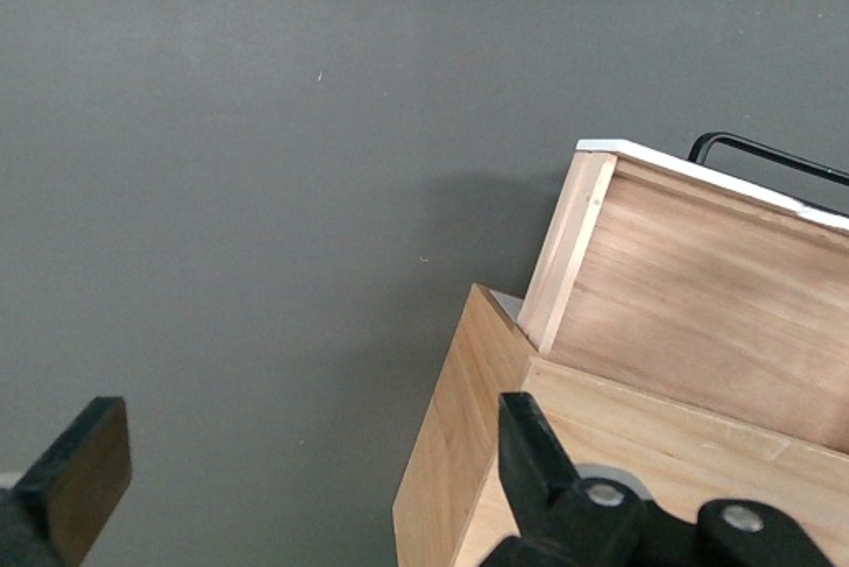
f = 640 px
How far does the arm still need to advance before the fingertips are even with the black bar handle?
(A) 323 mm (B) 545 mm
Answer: A
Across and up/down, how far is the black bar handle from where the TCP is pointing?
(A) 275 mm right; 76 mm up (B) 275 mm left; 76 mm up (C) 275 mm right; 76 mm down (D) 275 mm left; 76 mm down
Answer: A
